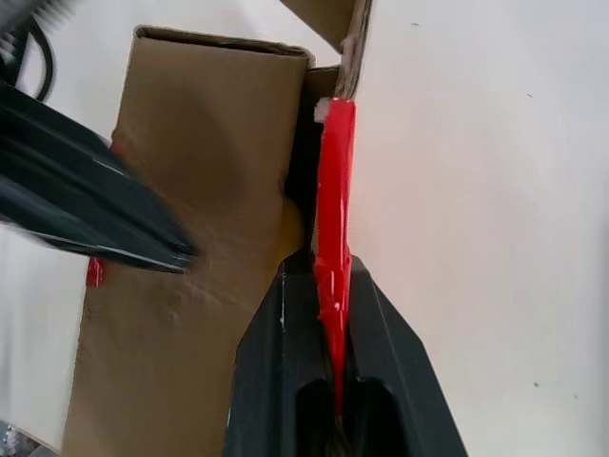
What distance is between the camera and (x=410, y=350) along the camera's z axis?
0.061 meters

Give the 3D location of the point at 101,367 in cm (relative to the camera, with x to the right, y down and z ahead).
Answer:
(-6.2, 4.5, 11.8)

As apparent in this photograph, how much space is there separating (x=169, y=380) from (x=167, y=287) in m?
0.027

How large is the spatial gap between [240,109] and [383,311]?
6.9cm

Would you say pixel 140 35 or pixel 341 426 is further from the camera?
pixel 140 35

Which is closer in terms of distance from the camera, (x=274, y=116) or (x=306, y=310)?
(x=306, y=310)

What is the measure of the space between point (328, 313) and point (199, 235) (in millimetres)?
56

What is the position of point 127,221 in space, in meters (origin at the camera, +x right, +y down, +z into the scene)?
(-0.042, -0.001, 0.091)

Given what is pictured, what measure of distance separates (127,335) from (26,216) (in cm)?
4.7

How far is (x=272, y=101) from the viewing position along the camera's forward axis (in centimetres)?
10.1

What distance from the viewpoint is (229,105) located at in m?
0.106

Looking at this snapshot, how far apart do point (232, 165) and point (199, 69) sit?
3.1 cm

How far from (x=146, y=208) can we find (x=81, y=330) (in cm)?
5.6

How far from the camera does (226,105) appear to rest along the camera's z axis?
0.106 meters

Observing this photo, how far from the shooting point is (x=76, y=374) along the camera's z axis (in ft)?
0.394

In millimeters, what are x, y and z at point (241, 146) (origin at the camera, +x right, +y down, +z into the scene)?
(-16, -23, 104)

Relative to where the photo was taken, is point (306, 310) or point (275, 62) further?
point (275, 62)

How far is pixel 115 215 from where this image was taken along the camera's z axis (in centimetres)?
9.1

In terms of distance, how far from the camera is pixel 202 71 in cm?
10.9

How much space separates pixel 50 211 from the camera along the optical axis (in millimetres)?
87

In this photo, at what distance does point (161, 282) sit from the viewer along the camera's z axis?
0.109 metres
